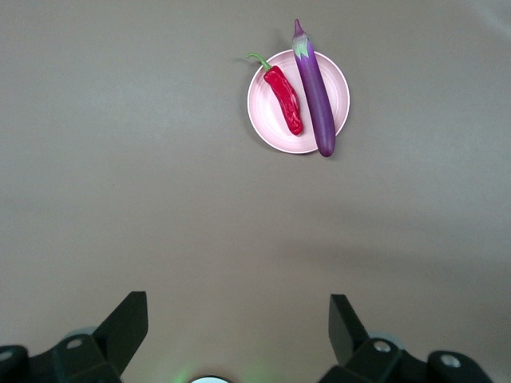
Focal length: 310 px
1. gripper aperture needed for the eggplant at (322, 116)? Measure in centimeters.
Maybe 3.7 cm.
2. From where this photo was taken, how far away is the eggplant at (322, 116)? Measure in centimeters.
Around 56.9 cm.
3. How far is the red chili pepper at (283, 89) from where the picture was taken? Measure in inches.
Approximately 23.0 in.
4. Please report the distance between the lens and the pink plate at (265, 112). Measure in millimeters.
Around 619 mm.
